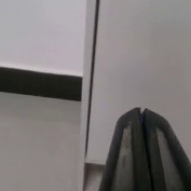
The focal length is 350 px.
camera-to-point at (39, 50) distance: 0.608 meters
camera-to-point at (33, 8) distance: 0.561 meters
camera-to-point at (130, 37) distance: 0.315 meters
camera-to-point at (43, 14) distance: 0.566 meters
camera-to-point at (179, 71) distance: 0.339 meters
